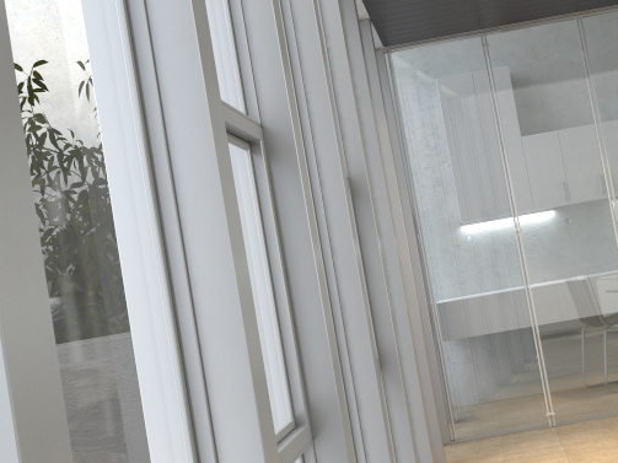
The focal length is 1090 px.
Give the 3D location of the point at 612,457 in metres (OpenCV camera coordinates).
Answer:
(1.63, 1.22, 5.78)

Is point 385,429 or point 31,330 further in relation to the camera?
point 385,429

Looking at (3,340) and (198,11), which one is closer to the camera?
(3,340)

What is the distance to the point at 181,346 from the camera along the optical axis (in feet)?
6.17

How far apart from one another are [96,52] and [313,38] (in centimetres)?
207

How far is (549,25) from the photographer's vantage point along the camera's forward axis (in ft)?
23.7

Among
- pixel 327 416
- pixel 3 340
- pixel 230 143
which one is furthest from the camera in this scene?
pixel 327 416

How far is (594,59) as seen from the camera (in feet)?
23.6

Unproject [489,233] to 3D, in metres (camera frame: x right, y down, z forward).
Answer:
(1.21, 0.02, 7.22)

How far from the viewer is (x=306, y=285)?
278cm

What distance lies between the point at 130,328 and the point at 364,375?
208cm

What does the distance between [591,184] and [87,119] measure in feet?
19.5

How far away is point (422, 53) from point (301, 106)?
3.80 m

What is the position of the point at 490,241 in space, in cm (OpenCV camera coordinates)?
(122, 7, 722)

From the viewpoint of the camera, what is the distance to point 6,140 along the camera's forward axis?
3.45 feet

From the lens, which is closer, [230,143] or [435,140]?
[230,143]

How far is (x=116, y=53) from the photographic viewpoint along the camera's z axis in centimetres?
182

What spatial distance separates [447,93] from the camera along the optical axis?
7.30m

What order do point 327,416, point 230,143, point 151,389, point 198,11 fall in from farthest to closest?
point 327,416 > point 230,143 > point 198,11 > point 151,389

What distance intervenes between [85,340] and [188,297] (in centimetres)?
41

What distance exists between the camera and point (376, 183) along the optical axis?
552cm

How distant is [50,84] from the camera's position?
151cm

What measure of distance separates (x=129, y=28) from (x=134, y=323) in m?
0.54
